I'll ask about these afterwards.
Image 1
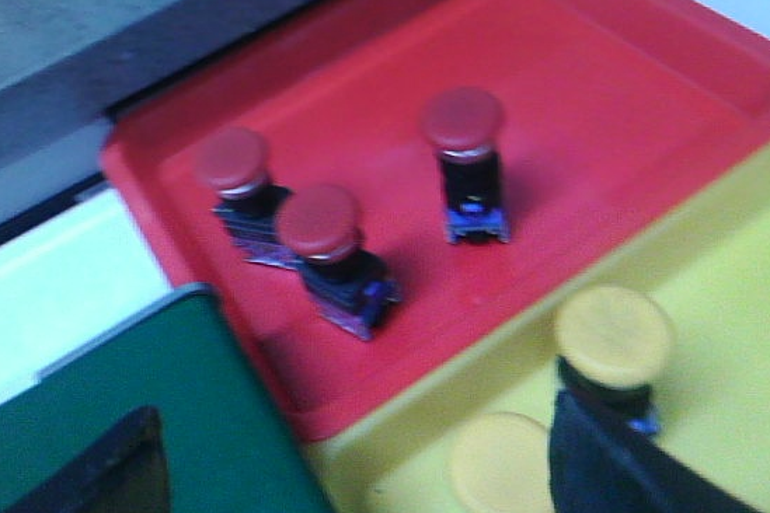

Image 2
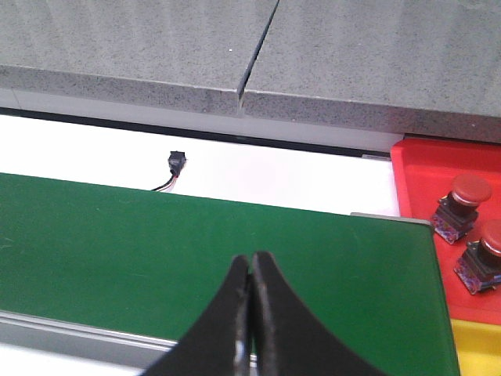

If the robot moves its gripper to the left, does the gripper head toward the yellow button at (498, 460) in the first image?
Nope.
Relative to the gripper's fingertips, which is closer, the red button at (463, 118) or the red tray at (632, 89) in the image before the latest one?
The red button.
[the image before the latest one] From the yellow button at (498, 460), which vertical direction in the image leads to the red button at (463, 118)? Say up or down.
Up.
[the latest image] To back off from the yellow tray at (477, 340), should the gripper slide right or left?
Left.
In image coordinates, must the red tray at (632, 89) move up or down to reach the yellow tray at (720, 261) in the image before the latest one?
Down.
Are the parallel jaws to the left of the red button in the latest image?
Yep.
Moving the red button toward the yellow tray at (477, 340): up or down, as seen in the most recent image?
Down.
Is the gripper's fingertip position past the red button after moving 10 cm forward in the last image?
Nope.
